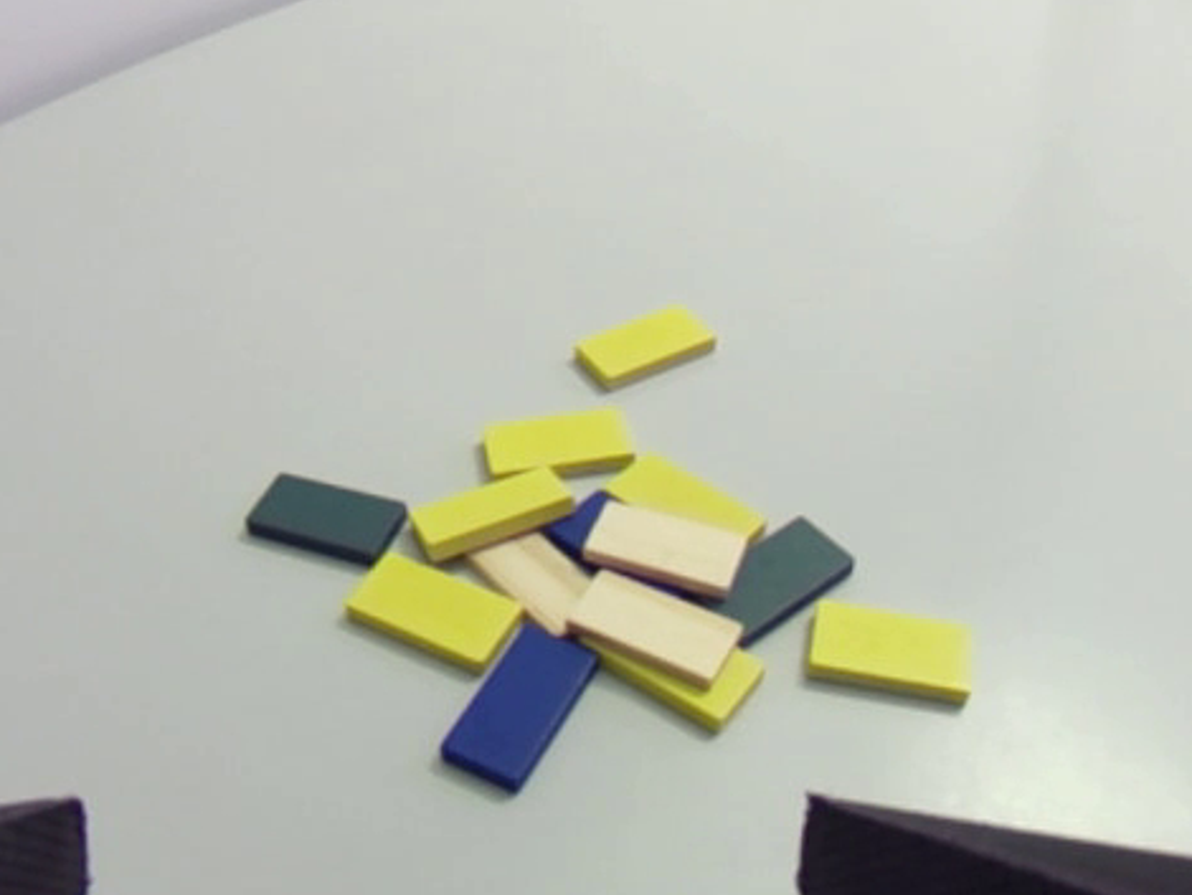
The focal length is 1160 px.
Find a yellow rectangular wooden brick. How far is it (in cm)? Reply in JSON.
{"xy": [513, 503], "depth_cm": 31.3}
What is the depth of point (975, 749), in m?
0.25
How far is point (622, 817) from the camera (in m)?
0.25
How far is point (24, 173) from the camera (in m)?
0.52
